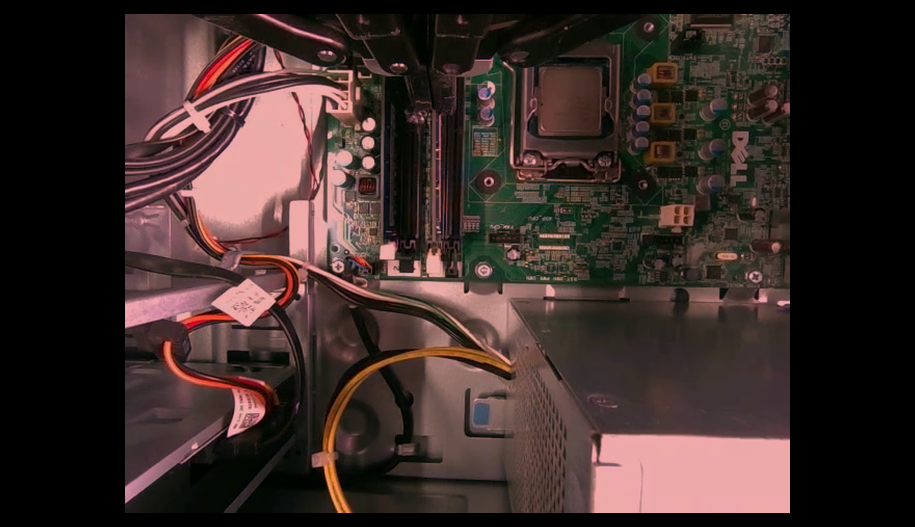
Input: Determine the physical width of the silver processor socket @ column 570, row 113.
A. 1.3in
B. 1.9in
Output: A
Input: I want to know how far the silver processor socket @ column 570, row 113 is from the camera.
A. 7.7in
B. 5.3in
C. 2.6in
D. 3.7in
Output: A
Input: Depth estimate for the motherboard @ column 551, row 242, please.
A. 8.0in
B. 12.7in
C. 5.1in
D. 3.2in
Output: A
